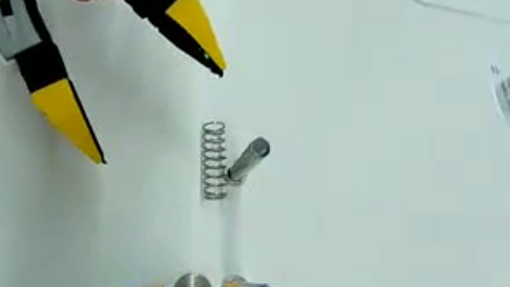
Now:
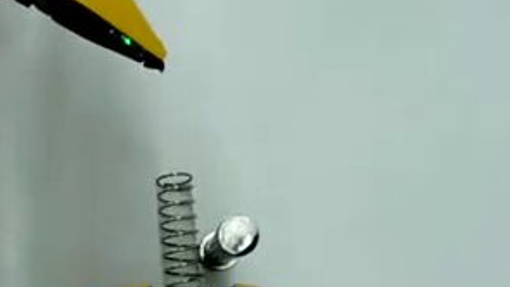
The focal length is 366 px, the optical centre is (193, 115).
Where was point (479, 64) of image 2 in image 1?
[424, 86]
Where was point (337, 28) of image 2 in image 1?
[322, 47]
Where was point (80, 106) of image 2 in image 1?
[150, 73]
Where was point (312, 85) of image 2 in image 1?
[300, 82]
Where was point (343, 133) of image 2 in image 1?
[316, 115]
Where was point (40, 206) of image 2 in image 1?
[120, 134]
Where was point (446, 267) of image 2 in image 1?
[378, 213]
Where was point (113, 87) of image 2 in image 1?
[173, 64]
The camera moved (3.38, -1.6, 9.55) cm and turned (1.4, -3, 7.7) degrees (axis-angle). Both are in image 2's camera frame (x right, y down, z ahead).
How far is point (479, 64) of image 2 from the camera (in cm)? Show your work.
Same point in image 1: (424, 86)
Lens distortion: too large to triangulate
Depth by eye ≈ 19.4 cm
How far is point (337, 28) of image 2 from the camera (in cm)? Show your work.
Same point in image 1: (322, 47)
Lens distortion: too large to triangulate
Depth by eye ≈ 19.8 cm
